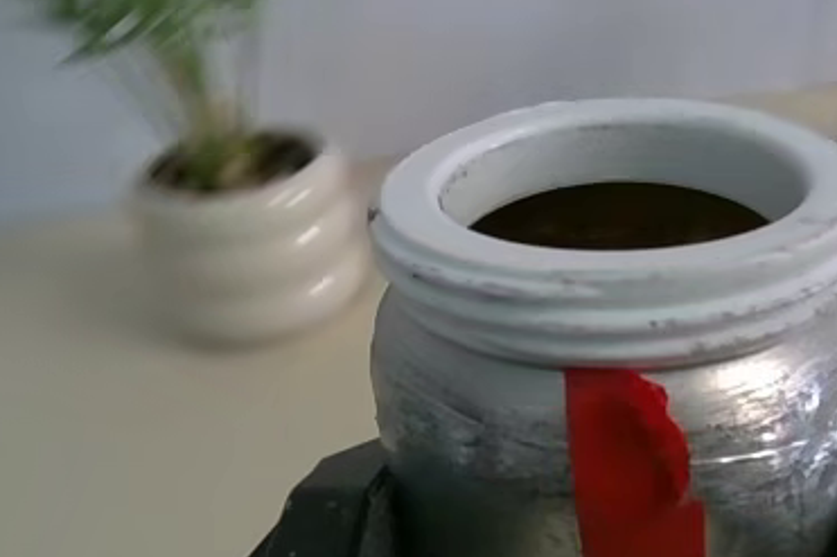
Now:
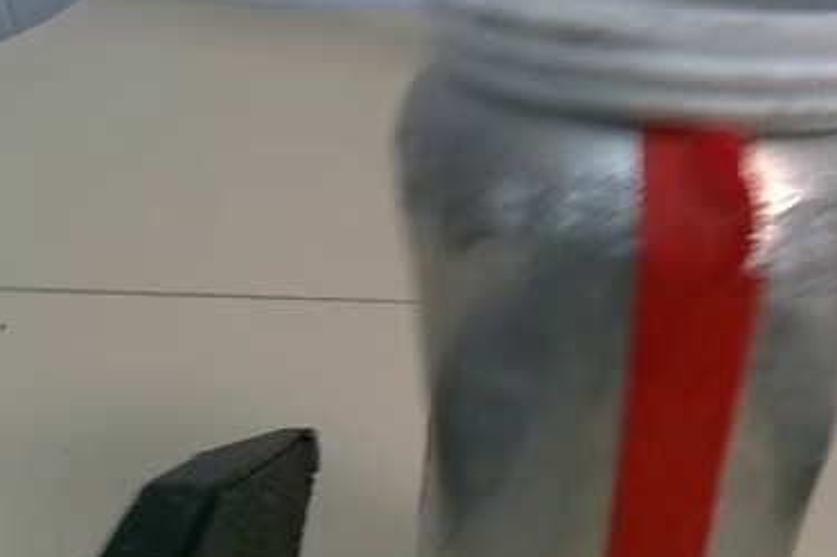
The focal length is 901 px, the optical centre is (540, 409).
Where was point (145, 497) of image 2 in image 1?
on the gripper
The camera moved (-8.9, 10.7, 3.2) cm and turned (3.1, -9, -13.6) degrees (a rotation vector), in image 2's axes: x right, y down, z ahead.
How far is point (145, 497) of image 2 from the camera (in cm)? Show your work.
In image 1: it moves with the camera, so can't triangulate
Depth ≈ 7.4 cm
